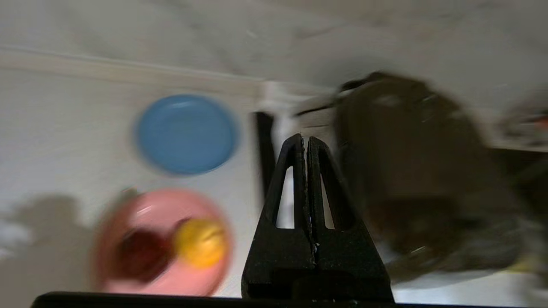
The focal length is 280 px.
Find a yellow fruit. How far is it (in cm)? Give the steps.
Location: (200, 236)
Edge pixels: (174, 243), (227, 243)
Size in pixels = 227 - 174 = 53 px
Real size ≈ 8.2 cm
Depth = focal length · real size / size in pixels = 280 · 8.2 / 53 = 43.3 cm
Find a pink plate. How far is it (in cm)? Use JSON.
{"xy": [156, 210], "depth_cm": 45.7}
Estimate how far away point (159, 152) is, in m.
0.528
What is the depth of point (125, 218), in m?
0.435
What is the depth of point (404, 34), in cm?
60.4
